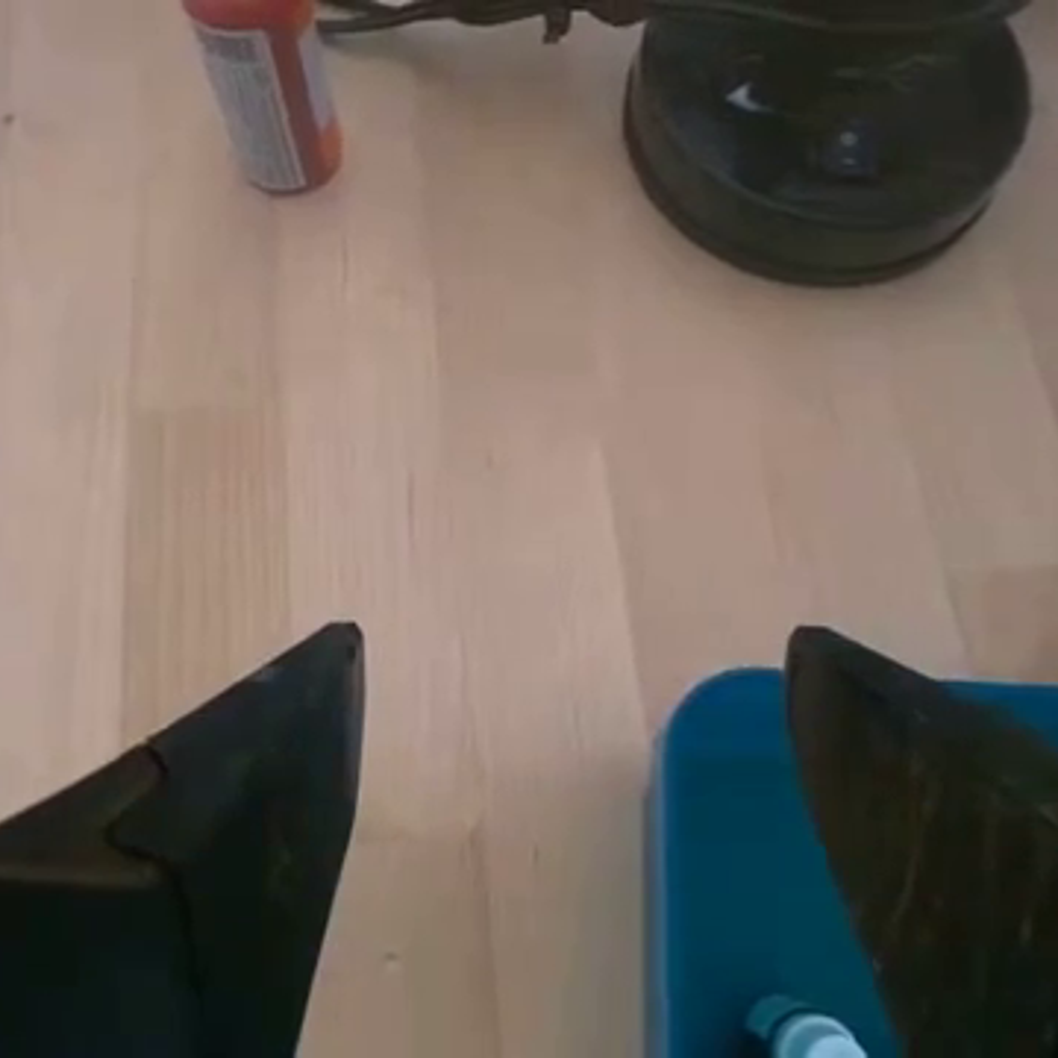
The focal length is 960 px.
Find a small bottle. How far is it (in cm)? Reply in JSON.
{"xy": [283, 86], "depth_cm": 27.2}
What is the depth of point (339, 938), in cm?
23.7
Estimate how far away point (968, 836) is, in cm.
7.2
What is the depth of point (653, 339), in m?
0.30
